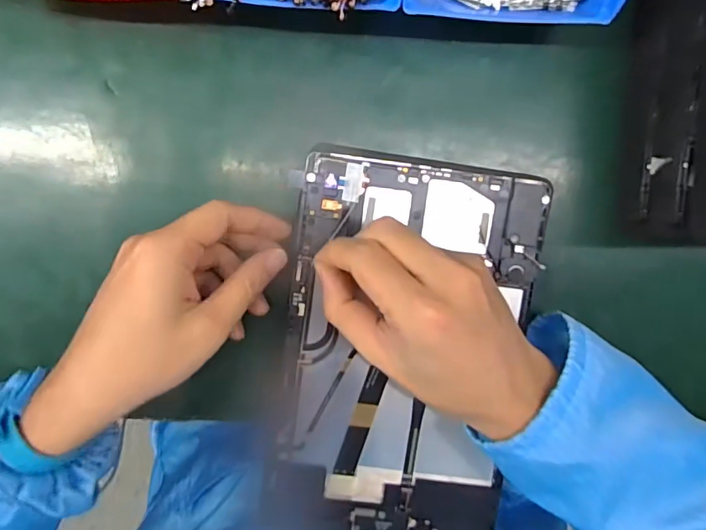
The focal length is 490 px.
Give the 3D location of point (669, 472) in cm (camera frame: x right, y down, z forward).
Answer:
(17.8, 11.7, 28.7)

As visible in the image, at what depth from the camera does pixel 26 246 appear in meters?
0.314

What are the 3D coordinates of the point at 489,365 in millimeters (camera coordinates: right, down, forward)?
(68, 50, 249)

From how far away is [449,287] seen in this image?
233mm

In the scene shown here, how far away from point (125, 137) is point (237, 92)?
3.08 inches

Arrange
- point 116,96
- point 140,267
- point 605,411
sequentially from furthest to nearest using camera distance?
point 116,96, point 605,411, point 140,267

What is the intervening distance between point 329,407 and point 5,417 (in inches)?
6.94

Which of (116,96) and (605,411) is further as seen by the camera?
(116,96)

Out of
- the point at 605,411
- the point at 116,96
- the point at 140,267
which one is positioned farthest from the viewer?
the point at 116,96

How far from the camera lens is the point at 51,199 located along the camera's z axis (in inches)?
12.17

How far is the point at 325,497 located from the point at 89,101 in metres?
0.297

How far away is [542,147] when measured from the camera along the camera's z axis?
0.329m

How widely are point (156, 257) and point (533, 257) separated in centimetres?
22.2

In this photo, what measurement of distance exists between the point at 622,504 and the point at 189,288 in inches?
10.52

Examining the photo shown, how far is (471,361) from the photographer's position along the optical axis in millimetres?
244

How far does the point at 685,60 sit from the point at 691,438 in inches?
8.72

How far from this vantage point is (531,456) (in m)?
0.266

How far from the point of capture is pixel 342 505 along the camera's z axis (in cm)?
32.5

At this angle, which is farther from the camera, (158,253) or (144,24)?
(144,24)

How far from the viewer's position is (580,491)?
279 mm

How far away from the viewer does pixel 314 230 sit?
0.988 feet

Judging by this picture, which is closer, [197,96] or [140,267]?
[140,267]

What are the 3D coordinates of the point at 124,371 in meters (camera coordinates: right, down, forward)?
(-0.116, 0.053, 0.245)
